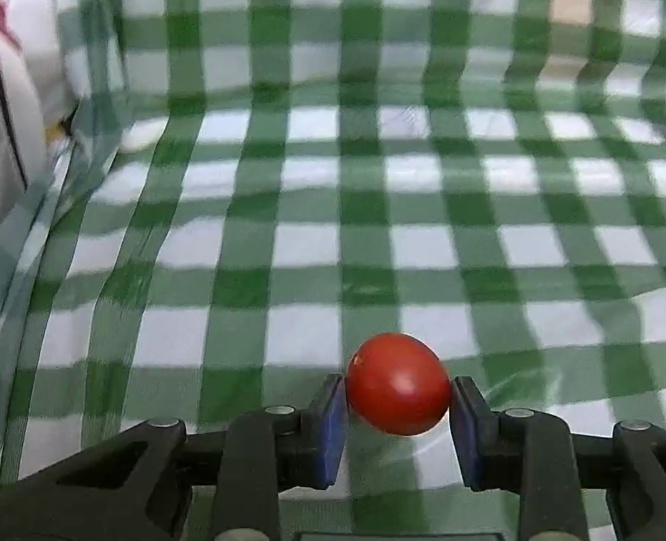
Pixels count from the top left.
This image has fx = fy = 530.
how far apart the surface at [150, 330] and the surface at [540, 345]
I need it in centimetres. 18.1cm
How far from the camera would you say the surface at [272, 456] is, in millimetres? 83mm
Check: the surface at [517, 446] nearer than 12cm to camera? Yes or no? yes
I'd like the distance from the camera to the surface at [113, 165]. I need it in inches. 12.7in
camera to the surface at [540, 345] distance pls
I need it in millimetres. 231mm
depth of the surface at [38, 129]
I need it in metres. 0.276m
